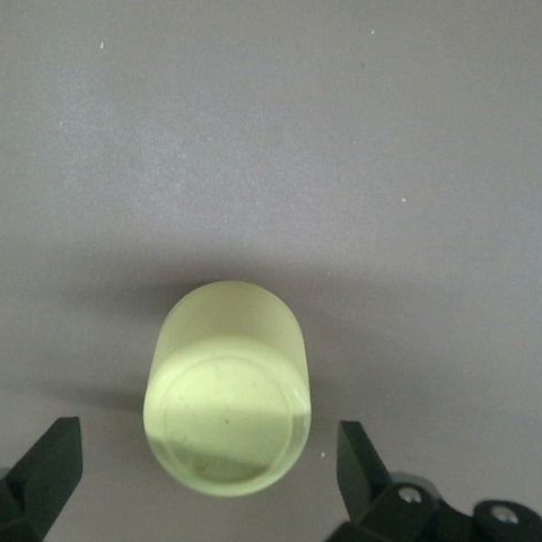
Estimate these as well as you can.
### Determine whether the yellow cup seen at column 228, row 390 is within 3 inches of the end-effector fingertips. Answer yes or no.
Yes

